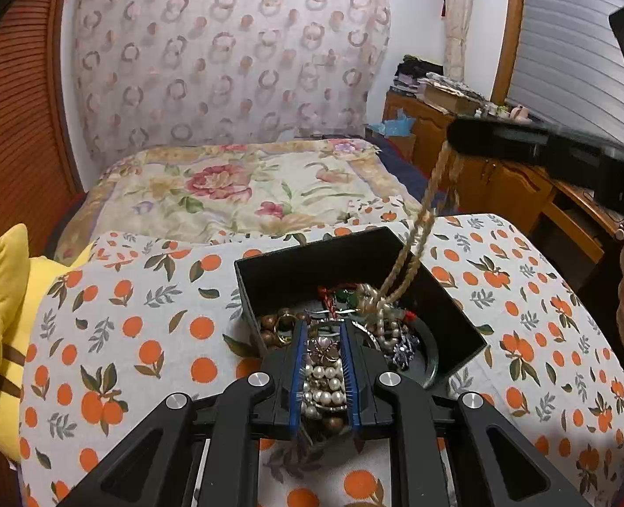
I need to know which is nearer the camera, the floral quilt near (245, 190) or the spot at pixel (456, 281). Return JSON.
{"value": "spot at pixel (456, 281)"}
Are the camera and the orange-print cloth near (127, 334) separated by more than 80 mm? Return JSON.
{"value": true}
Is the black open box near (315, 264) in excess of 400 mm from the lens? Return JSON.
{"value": false}
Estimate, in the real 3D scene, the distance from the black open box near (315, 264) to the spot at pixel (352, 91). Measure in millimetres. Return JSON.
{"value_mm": 2029}
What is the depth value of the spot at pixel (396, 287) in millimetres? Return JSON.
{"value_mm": 215}
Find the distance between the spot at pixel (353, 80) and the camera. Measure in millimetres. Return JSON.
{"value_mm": 1719}
